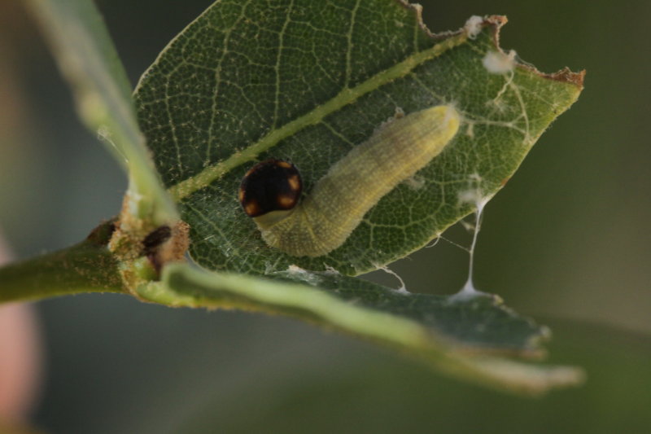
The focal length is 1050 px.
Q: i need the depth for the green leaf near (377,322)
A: approximately 1.8 inches
